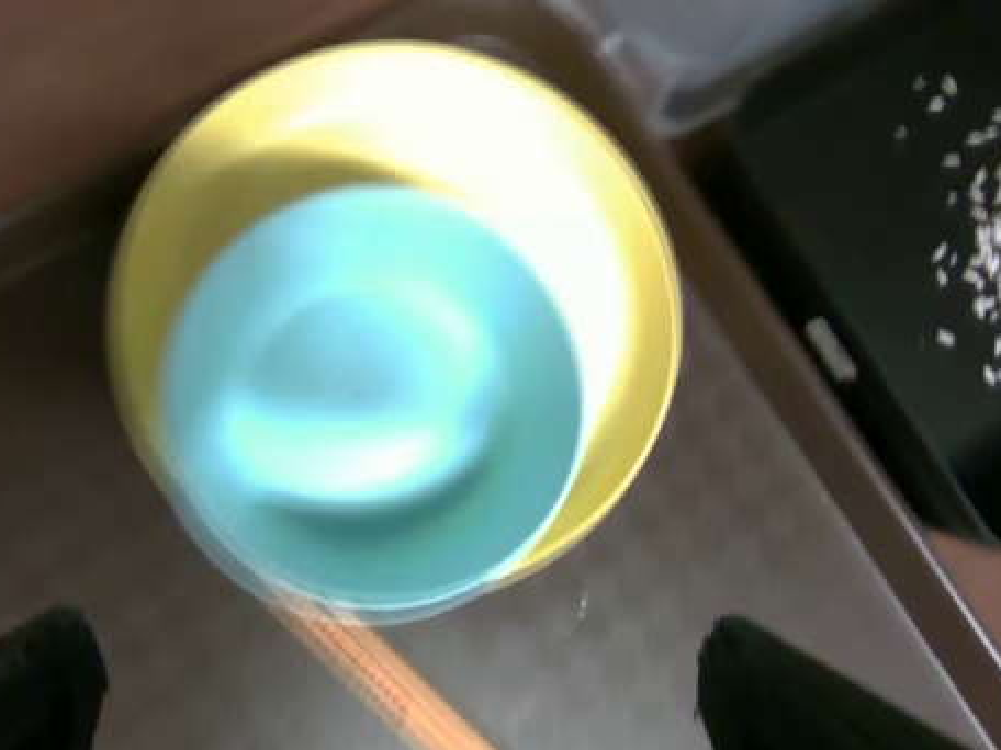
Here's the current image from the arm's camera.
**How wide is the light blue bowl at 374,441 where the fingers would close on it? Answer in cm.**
About 11.8 cm.

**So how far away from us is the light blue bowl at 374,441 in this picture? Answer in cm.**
About 24.4 cm.

